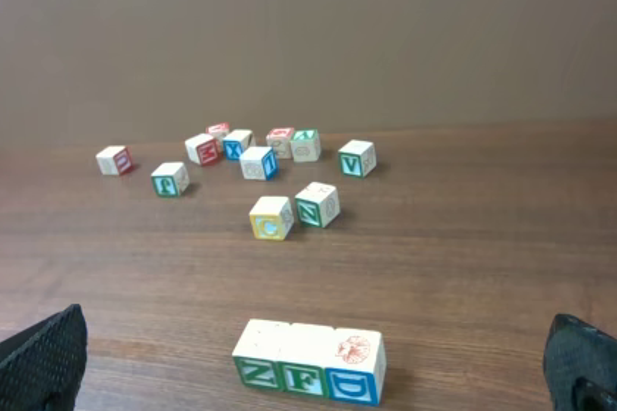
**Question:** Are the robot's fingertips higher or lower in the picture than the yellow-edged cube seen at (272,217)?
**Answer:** lower

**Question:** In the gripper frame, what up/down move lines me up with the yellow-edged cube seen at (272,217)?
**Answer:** down by 15.7 cm

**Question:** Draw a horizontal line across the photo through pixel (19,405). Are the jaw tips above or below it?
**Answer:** above

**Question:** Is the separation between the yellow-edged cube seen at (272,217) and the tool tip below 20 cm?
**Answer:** no

